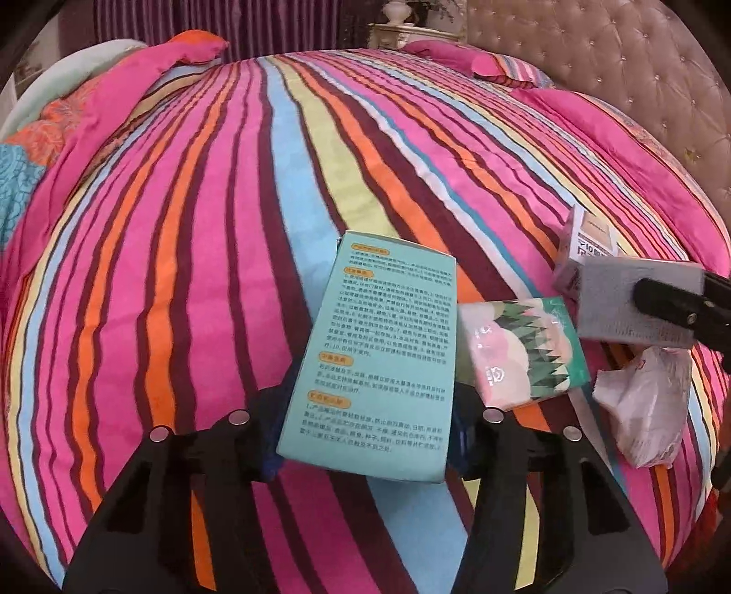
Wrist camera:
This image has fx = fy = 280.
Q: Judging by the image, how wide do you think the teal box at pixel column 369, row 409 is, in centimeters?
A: 4.6 cm
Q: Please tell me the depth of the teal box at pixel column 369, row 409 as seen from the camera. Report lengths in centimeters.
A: 7.2 cm
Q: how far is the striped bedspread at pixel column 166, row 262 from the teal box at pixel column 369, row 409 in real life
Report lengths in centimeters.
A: 16.0 cm
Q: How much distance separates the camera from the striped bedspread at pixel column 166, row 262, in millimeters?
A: 149 mm
